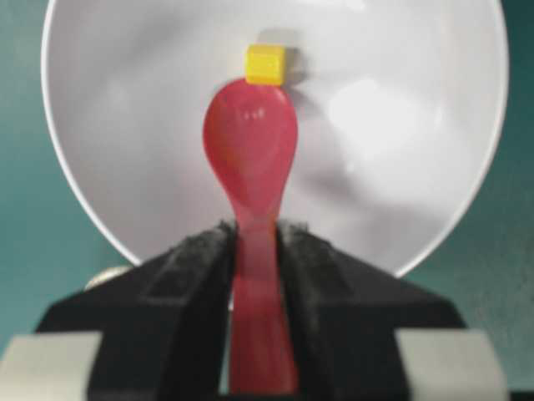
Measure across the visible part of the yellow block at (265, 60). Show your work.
Actual span ~ 1.5 cm
Edges: (264, 84), (267, 44)
Span in pixels = sqrt((267 - 264)**2 + (84 - 44)**2) = 40 px
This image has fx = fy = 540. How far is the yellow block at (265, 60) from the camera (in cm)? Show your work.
Distance = focal length * actual span / span in pixels = 540 * 1.5 / 40 = 20.2 cm
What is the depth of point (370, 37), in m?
0.20
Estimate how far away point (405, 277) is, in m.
0.24
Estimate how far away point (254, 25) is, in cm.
20.4
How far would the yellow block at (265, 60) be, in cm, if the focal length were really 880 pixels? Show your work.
Distance = focal length * actual span / span in pixels = 880 * 1.5 / 40 = 33.0 cm
